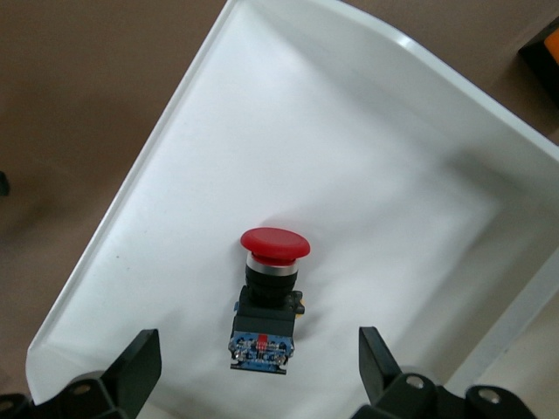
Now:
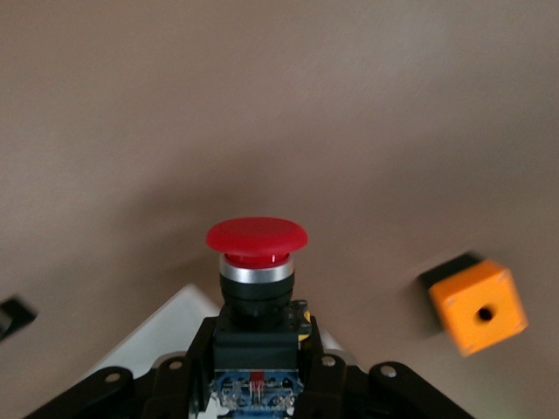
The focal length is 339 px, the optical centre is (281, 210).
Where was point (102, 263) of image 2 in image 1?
[145, 131]
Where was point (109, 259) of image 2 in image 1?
[152, 125]
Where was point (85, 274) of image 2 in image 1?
[130, 150]
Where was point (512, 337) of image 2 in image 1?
out of view
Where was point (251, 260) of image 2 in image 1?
moved
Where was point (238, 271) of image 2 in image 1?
moved
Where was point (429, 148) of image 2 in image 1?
out of view
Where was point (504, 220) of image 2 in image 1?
out of view
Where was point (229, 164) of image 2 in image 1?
out of view
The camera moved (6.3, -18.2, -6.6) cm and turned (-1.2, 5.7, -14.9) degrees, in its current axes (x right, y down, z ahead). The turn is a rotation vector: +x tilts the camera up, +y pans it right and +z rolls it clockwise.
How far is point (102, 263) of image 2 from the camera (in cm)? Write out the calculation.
In image 1: (145, 131)
Lens distortion: small
With the camera's turn undone = (145, 131) rotated by (1.2, -5.7, 14.9) degrees = (131, 81)
Parallax in y = 81 - 263 = -182 px
Pixels from centre = 81 - 210 = -129 px
Depth = (focal length × move down - pixels from centre × move ahead) / parallax = (339 × (-18.2) - (-129) × (-6.6)) / (-182) = (-6169.8 - 851.4) / (-182) = -7021.2 / (-182) = 38.6 cm
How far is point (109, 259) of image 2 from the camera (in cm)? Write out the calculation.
In image 1: (152, 125)
Lens distortion: small
With the camera's turn undone = (152, 125) rotated by (1.2, -5.7, 14.9) degrees = (140, 78)
Parallax in y = 78 - 259 = -181 px
Pixels from centre = 78 - 210 = -132 px
Depth = (focal length × move down - pixels from centre × move ahead) / parallax = (339 × (-18.2) - (-132) × (-6.6)) / (-181) = (-6169.8 - 871.2) / (-181) = -7041 / (-181) = 38.9 cm
